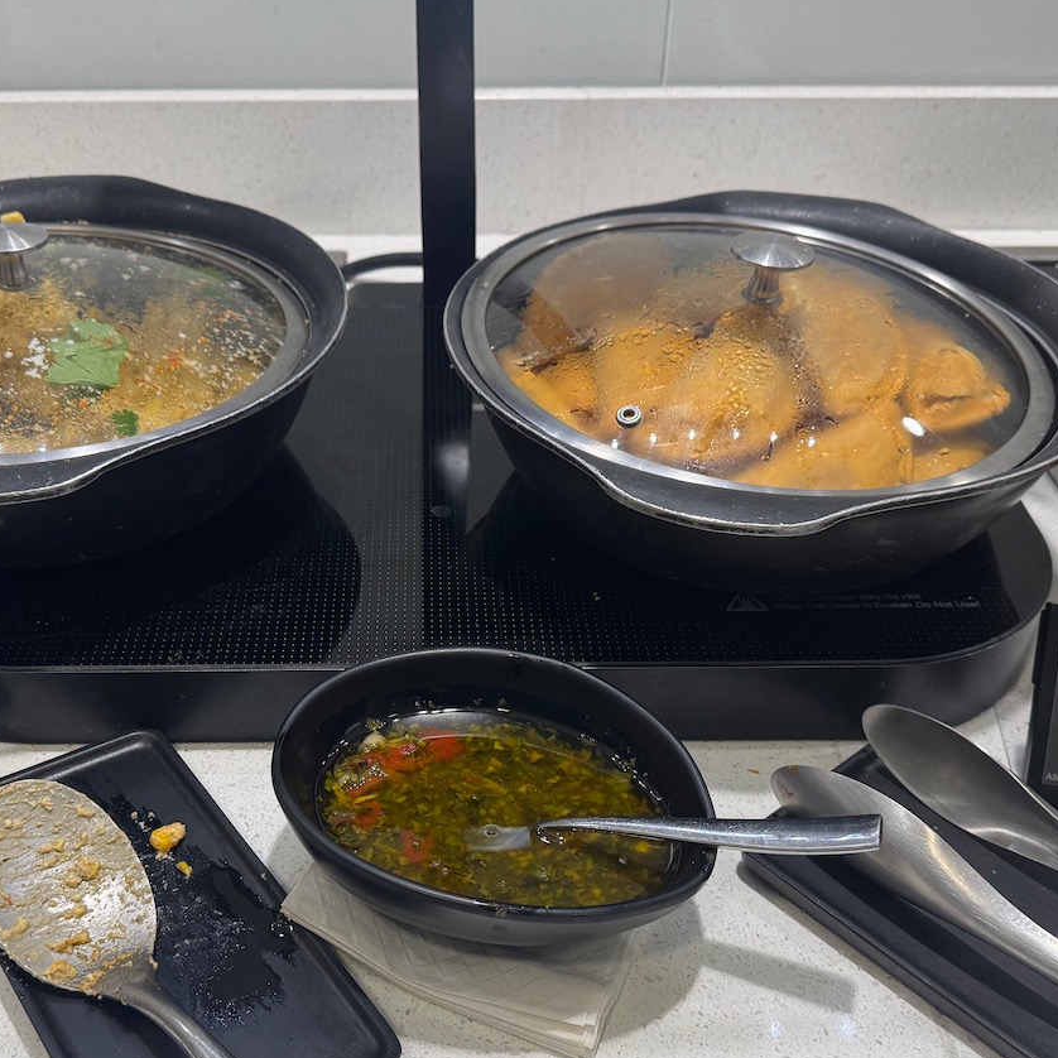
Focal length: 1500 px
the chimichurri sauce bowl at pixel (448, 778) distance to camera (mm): 557
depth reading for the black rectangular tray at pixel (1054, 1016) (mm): 520
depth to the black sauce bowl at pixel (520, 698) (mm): 582
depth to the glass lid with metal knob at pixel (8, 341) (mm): 640
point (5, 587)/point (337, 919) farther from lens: point (5, 587)
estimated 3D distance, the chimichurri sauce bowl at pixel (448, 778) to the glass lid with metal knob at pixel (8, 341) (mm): 272
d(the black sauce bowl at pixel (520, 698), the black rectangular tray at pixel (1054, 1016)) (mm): 220
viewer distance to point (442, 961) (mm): 534
